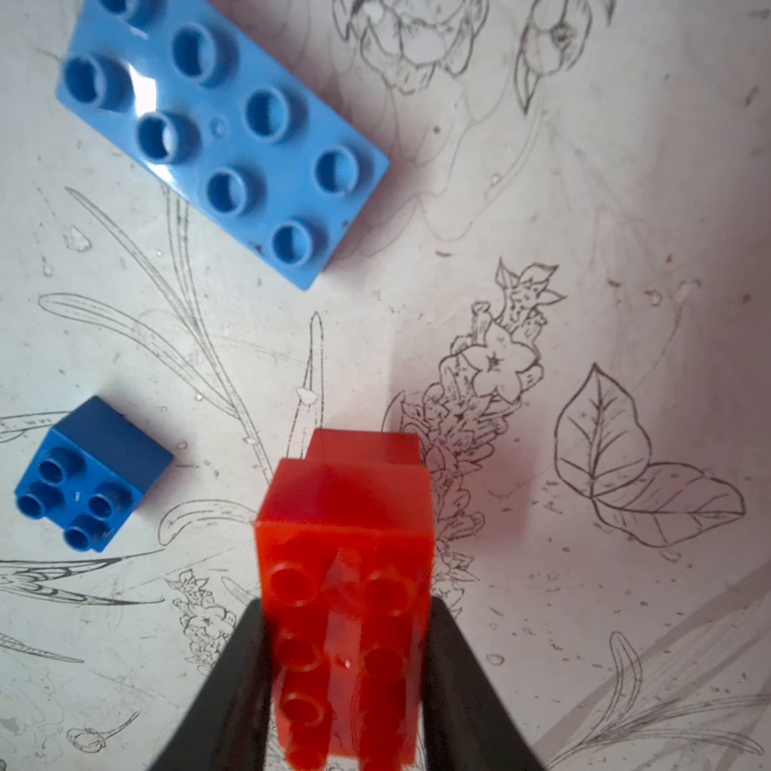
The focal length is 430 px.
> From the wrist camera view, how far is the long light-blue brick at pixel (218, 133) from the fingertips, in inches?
Approximately 4.0 in
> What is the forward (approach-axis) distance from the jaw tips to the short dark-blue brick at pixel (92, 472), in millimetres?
Approximately 39 mm
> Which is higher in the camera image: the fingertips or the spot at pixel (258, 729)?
The fingertips
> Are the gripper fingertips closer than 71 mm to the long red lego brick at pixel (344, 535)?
Yes
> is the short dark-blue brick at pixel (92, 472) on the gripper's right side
No
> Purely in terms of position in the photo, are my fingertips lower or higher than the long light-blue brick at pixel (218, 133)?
Lower
